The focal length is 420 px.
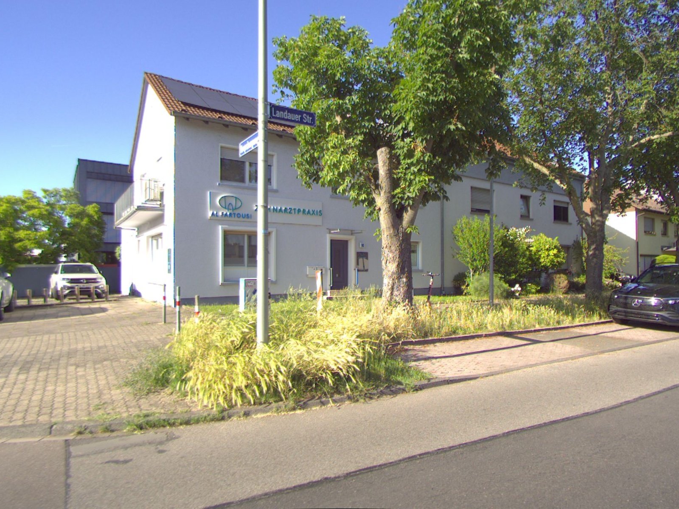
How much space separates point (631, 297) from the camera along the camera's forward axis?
10.6m

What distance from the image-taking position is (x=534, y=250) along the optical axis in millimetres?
21170

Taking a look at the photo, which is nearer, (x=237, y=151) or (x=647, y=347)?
(x=237, y=151)

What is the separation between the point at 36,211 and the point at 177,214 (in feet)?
50.0

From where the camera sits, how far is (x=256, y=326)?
532 centimetres

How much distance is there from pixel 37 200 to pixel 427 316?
25297 millimetres

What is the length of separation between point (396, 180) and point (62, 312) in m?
10.4

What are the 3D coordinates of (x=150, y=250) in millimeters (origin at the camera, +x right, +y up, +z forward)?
(-7894, 175, 17585)

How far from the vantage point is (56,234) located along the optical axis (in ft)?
81.2

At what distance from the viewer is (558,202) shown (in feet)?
90.0

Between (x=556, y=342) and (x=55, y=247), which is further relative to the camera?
(x=55, y=247)

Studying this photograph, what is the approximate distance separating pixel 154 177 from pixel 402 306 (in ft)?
33.7

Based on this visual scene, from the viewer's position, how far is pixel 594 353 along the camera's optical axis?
7253 mm

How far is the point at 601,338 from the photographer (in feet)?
29.2

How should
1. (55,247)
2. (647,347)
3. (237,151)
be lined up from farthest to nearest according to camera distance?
(55,247), (647,347), (237,151)

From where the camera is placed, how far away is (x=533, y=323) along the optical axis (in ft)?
33.8

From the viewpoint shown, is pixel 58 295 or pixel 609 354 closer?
pixel 609 354

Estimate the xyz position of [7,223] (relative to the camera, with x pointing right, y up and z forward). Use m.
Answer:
(-18.23, 1.64, 23.27)

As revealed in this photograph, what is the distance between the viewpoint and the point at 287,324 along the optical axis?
691 centimetres

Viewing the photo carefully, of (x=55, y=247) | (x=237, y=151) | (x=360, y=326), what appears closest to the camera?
(x=237, y=151)

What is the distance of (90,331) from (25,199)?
20.6m

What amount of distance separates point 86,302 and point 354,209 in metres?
10.8

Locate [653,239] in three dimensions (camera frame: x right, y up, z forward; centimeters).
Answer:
(2724, 126, 3579)
